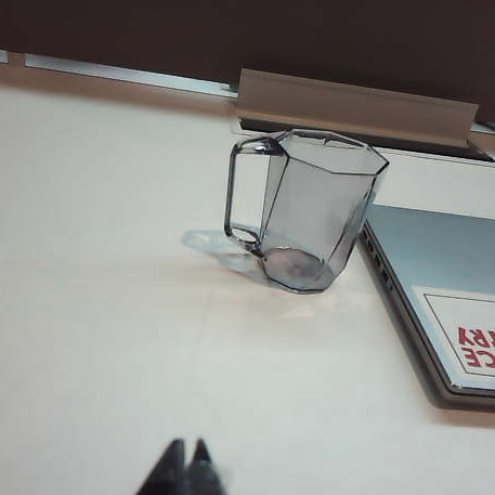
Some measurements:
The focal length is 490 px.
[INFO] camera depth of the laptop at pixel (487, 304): 366 millimetres
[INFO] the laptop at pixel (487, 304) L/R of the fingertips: right
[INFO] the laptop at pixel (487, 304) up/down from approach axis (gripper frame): 127 millimetres down
